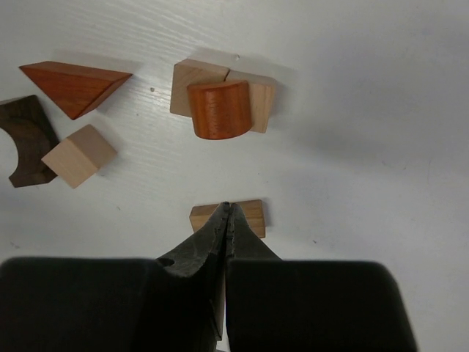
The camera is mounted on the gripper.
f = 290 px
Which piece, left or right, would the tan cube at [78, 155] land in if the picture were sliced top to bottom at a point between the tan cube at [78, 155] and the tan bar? left
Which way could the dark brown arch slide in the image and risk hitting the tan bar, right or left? right
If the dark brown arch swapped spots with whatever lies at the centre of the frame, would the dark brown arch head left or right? right
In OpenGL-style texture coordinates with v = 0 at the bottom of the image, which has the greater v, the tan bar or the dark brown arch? the dark brown arch
